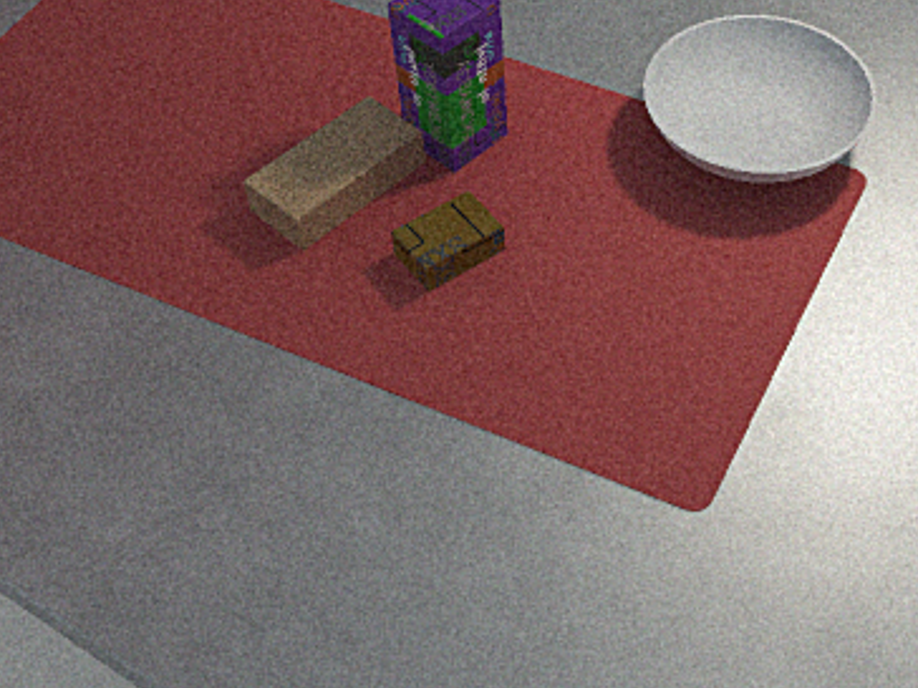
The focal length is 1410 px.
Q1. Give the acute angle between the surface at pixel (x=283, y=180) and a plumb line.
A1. 90°.

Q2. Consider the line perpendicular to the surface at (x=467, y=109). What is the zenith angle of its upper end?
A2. 90°.

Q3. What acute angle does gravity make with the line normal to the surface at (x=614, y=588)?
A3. 0°.

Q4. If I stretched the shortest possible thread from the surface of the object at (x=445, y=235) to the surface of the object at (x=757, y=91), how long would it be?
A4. 4.7 inches.

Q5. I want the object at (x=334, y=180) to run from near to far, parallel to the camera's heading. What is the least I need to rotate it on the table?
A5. 50°.

